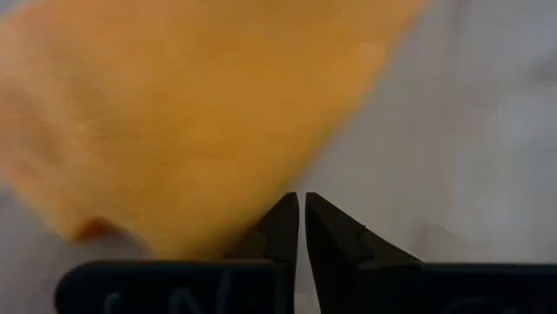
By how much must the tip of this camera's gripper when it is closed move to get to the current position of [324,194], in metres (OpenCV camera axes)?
(0.010, -0.003, 0.021)

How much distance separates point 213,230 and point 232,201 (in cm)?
1.3

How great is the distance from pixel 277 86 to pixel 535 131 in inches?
7.10

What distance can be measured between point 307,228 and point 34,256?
0.094 m

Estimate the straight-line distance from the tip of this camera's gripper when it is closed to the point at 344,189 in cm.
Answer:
3.2

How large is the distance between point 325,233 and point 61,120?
3.78 inches

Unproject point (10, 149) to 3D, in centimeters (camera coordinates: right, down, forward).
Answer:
(-9.0, -0.3, 9.3)

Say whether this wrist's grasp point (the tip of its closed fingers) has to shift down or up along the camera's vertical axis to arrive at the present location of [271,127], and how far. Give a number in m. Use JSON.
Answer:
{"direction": "up", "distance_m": 0.033}

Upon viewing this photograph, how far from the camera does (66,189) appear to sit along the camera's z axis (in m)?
0.095

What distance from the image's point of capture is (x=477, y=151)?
166 millimetres

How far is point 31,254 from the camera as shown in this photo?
0.095 m

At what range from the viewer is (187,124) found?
0.112 meters

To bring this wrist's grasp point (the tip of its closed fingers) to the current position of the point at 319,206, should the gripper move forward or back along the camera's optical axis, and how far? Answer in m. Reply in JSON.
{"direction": "back", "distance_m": 0.019}

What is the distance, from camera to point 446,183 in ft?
0.502

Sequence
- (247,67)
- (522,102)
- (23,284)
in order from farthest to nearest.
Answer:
(522,102) > (247,67) > (23,284)

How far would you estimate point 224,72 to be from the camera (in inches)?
4.83

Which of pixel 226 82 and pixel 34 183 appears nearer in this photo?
pixel 34 183

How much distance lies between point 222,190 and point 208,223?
0.014 meters

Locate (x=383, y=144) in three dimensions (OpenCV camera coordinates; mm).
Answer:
(54, -8, 147)

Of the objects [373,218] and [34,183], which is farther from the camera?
[373,218]

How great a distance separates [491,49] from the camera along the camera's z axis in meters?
0.193

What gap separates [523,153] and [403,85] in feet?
0.306

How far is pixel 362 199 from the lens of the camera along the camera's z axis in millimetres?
136

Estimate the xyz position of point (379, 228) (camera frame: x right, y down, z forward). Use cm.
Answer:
(4.7, 3.3, 13.5)

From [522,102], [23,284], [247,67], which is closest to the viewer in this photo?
[23,284]

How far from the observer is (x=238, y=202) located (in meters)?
0.112

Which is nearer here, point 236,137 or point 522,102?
point 236,137
